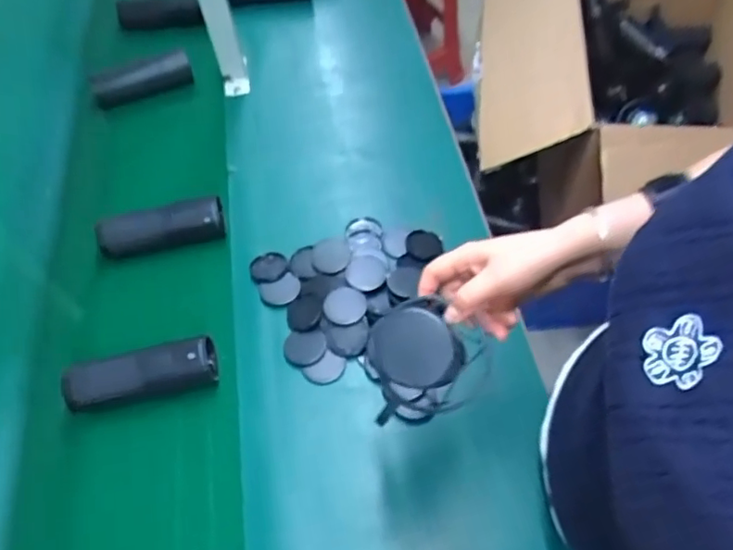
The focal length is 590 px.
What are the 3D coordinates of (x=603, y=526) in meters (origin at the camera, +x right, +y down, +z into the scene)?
(0.200, 0.212, 0.498)

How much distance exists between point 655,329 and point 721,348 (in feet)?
0.115

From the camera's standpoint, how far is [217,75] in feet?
3.581

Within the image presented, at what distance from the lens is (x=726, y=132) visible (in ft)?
2.782

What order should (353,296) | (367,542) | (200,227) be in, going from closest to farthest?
(367,542)
(353,296)
(200,227)

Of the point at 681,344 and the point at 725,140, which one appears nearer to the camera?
the point at 681,344

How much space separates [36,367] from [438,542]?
1.080 m

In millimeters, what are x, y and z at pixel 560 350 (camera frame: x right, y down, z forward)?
(368, 144, 1123)

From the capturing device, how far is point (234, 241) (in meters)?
0.798

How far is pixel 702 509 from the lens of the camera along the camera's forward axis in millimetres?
236

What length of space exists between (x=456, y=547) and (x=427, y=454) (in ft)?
0.333

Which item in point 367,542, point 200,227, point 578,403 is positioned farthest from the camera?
point 200,227

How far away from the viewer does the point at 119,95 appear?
98.4 cm

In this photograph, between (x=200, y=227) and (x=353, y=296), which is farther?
(x=200, y=227)

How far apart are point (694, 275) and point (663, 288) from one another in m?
0.017

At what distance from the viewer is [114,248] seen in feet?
2.601

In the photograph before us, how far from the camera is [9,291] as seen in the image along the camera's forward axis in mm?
1434

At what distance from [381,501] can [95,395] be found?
0.341 meters

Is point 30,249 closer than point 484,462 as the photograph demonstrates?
No

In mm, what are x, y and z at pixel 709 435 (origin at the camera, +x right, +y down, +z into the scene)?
(144, 68, 249)

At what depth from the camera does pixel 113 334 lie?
56.76 inches

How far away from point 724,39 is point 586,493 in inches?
52.59

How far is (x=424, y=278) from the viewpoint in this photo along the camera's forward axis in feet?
1.757
